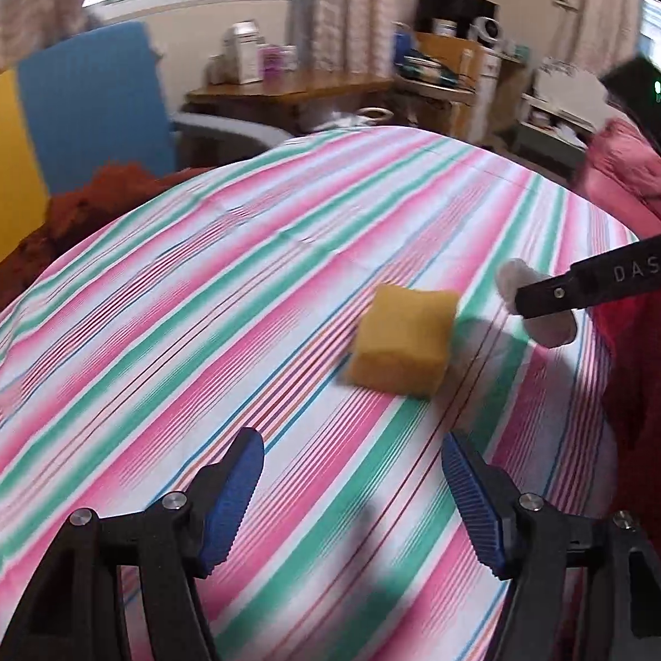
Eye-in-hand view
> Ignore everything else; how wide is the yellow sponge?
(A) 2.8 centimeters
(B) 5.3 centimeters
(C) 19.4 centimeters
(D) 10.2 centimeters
B
